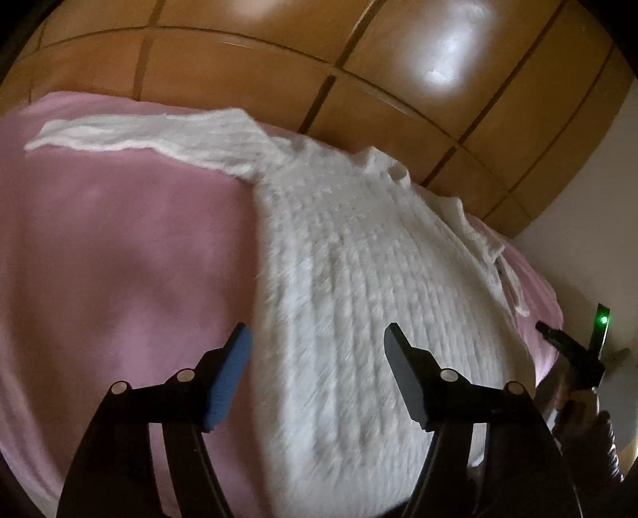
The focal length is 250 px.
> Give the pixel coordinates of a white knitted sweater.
[351, 279]
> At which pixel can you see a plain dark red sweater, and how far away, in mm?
Not in the image.
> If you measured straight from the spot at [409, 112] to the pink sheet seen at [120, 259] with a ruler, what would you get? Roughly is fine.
Approx. 605 mm.
